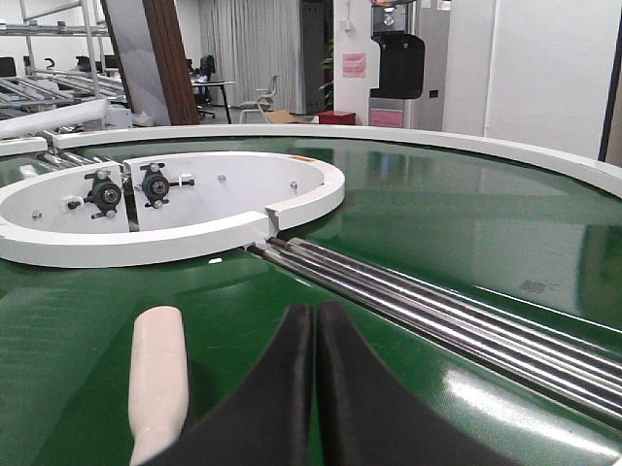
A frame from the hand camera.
* **greater camera distance (the spot at (x=2, y=137), the spot at (x=485, y=238)):** the spot at (x=2, y=137)
* **foreground pick, the spot at (x=246, y=133) vs the spot at (x=454, y=325):** the spot at (x=454, y=325)
* **line length the spot at (x=246, y=133) to the spot at (x=480, y=214):** 42 inches
* **more distant: the spot at (x=480, y=214) or the spot at (x=271, y=194):** the spot at (x=271, y=194)
* **the spot at (x=14, y=430) range from camera:** 14 inches
* **real distance the spot at (x=14, y=430) to the spot at (x=454, y=325):** 15 inches
* **the spot at (x=2, y=137) → the spot at (x=271, y=194) length:** 46 inches
